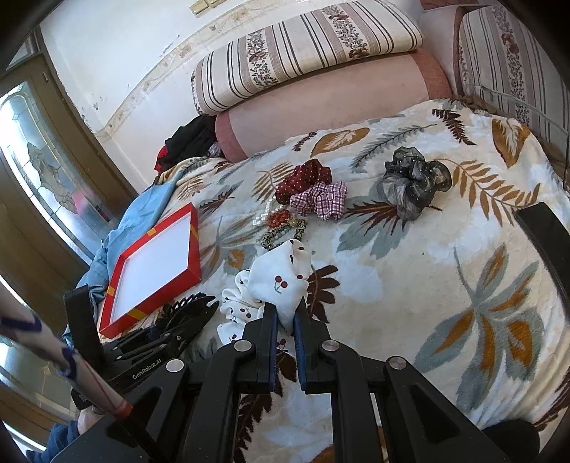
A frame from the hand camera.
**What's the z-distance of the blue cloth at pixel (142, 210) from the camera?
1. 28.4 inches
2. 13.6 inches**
1. 28.4 inches

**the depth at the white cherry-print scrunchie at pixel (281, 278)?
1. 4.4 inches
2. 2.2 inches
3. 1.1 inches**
1. 4.4 inches

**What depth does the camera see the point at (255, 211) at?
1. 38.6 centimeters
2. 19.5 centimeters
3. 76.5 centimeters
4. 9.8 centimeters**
1. 38.6 centimeters

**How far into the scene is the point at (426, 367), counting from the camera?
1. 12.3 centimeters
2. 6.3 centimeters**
1. 12.3 centimeters

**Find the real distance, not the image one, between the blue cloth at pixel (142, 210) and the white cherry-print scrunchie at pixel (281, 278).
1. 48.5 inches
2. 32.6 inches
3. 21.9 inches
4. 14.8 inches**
2. 32.6 inches

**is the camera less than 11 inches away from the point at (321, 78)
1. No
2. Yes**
1. No

